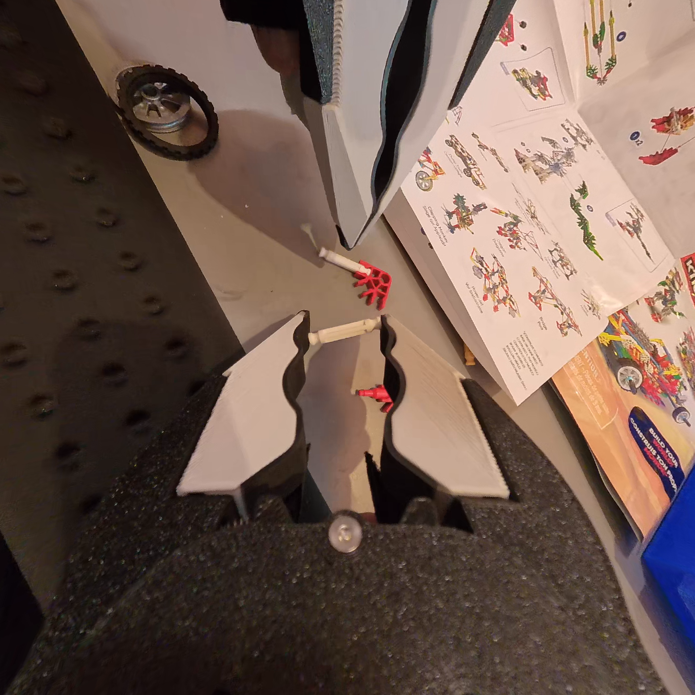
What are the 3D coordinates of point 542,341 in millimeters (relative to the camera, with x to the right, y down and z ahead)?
(130, -4, 195)

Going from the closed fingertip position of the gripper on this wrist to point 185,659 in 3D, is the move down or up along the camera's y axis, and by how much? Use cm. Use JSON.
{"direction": "down", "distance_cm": 5.6}

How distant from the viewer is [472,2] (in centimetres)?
9.2

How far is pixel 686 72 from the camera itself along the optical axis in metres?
0.25

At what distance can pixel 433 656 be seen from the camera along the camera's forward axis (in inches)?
1.53

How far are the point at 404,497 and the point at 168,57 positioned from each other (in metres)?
0.26

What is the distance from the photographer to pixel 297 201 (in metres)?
0.18

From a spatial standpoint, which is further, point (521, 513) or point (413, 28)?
point (413, 28)

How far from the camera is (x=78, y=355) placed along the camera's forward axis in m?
0.11

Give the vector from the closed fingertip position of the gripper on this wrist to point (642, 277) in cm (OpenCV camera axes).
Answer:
(24.9, -4.4, 9.4)

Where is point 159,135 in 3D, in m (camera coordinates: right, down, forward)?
(-0.103, -0.116, 0.160)

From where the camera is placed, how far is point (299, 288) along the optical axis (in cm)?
17.0

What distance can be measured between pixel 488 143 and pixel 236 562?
307mm

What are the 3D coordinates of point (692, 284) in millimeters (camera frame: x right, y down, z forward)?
(362, -66, 306)

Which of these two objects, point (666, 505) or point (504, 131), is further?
point (504, 131)

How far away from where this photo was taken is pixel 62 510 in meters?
0.10

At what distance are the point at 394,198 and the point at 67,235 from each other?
166mm

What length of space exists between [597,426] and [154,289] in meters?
0.28

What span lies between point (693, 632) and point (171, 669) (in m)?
0.34

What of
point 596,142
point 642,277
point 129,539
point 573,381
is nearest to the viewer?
point 129,539

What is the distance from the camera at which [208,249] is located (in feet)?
0.52

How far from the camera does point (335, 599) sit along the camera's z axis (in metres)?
0.04

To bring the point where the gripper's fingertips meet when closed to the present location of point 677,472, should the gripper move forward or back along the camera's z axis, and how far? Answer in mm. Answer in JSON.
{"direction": "forward", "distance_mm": 72}

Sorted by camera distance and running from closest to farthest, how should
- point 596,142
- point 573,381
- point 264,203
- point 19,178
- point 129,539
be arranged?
point 129,539 → point 19,178 → point 264,203 → point 573,381 → point 596,142

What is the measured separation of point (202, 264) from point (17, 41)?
11.6 centimetres

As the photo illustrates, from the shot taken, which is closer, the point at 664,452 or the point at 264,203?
the point at 264,203

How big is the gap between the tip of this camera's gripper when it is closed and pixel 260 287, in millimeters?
54
